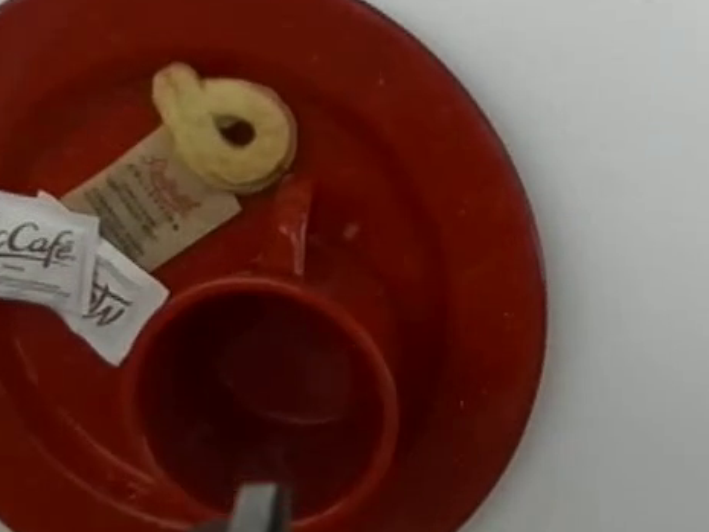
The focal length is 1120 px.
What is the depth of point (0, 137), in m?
0.419
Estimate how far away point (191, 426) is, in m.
0.417
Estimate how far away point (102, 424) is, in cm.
47.0
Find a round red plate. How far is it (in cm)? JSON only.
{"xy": [31, 110], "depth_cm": 41.5}
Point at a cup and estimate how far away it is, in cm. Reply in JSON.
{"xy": [261, 395], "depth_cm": 45.3}
